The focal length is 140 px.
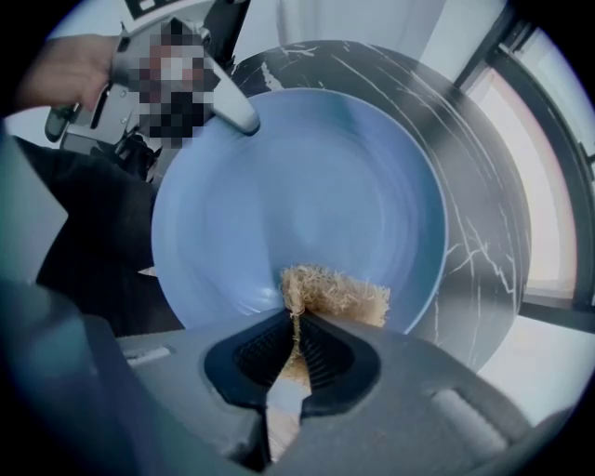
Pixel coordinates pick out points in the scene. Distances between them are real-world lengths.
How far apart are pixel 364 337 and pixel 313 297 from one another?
0.052m

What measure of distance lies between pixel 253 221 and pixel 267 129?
0.306 feet

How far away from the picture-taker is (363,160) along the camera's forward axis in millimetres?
119

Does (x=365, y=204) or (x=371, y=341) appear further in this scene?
(x=365, y=204)

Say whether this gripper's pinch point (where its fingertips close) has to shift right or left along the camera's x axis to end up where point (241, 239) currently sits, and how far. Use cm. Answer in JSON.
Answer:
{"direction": "left", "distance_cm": 4.6}

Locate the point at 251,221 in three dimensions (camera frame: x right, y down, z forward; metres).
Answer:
(-0.044, -0.015, 0.125)

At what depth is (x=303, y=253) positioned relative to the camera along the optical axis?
123 mm

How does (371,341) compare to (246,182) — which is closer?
(371,341)

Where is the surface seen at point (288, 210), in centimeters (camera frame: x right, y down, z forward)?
(-0.9, -2.5, 12.4)

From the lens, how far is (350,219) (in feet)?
0.399

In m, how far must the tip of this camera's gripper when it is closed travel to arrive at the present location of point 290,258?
0.039

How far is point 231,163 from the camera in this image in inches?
4.81

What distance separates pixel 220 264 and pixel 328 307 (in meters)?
0.104

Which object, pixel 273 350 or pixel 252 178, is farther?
pixel 252 178

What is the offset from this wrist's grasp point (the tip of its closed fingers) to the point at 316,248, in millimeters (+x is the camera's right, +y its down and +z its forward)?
(23, -44, 16)

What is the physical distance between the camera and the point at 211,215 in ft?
0.405

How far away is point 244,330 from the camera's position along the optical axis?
2.57 inches

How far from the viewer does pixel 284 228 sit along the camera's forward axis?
0.124 metres

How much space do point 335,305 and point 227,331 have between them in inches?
3.05

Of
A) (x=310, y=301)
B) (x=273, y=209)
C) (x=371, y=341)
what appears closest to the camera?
(x=371, y=341)

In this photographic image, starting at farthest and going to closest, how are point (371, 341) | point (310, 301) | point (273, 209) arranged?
point (273, 209), point (310, 301), point (371, 341)

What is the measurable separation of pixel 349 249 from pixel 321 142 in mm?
105

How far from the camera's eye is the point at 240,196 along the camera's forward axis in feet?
0.412

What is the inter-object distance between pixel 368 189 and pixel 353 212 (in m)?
0.028

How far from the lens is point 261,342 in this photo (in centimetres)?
6.1

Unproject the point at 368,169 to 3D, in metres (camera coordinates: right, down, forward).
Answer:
(0.067, -0.066, 0.119)
